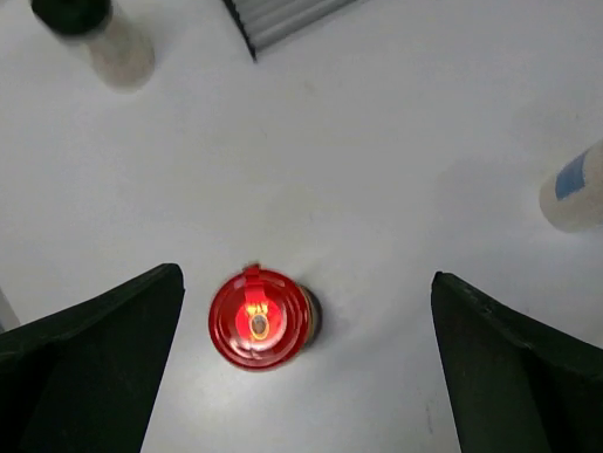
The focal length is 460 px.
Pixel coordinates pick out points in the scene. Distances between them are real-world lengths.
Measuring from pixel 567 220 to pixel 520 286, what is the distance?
70 mm

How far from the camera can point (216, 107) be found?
1.514 ft

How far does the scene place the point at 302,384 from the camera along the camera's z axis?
1.346 feet

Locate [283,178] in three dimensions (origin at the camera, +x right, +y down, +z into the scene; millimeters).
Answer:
(-16, -46, 442)

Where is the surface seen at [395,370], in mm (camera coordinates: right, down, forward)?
(83, 128, 404)

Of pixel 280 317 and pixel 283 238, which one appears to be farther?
pixel 283 238

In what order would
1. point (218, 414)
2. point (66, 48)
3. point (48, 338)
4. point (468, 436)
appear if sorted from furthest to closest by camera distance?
1. point (66, 48)
2. point (218, 414)
3. point (468, 436)
4. point (48, 338)

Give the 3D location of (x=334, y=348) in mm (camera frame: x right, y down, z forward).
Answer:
(30, 109, 412)

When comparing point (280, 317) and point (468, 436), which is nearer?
point (468, 436)

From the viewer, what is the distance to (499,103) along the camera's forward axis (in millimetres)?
431

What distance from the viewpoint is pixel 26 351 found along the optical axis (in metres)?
0.079

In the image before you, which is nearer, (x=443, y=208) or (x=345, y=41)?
(x=443, y=208)

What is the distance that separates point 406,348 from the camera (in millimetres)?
406

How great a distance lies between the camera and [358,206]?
43.0cm

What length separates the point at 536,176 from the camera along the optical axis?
0.416 m

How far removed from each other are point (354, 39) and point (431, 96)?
9.7cm

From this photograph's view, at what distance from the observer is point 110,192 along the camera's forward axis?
45.9 cm

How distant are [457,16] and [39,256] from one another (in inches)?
18.70

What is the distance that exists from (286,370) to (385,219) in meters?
0.164

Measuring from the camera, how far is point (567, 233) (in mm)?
406

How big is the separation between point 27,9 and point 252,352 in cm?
46.6

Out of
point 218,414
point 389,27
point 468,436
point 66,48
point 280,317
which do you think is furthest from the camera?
point 66,48

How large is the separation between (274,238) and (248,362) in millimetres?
173
